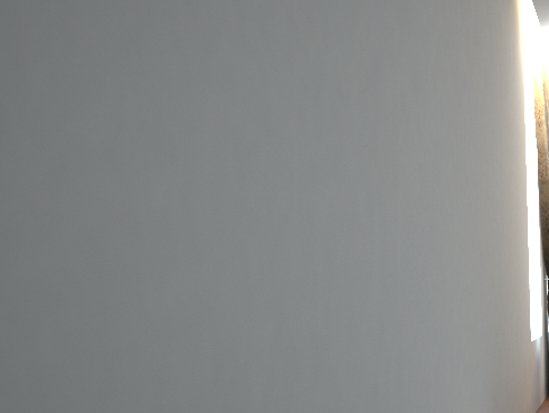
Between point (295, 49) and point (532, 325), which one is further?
point (532, 325)

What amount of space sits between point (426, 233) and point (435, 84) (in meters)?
0.91

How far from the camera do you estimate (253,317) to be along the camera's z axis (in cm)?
275

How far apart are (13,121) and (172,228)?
63 cm

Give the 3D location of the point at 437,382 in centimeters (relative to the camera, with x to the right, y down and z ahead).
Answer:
(87, 94, 526)

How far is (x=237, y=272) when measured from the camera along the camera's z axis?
2653 mm

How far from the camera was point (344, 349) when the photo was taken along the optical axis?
3593 millimetres

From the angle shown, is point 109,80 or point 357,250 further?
point 357,250

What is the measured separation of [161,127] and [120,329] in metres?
0.48

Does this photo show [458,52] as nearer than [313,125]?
No

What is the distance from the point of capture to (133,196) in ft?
6.97

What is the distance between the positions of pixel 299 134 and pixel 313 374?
0.78 meters

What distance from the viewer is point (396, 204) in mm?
4458

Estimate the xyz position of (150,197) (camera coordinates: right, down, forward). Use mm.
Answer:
(-268, -20, 2197)

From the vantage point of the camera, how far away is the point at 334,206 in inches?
139

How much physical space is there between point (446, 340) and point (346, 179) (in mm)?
2174

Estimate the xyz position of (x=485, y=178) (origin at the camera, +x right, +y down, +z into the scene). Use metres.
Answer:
(1.58, -0.21, 7.33)

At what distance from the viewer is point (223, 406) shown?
2533 mm

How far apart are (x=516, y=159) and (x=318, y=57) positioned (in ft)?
21.1

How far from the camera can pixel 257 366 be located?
2769mm

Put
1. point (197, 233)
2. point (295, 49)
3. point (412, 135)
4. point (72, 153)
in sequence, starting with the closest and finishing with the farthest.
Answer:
1. point (72, 153)
2. point (197, 233)
3. point (295, 49)
4. point (412, 135)

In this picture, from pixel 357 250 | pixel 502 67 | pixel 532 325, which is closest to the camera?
pixel 357 250

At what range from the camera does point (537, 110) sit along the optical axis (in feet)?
38.2
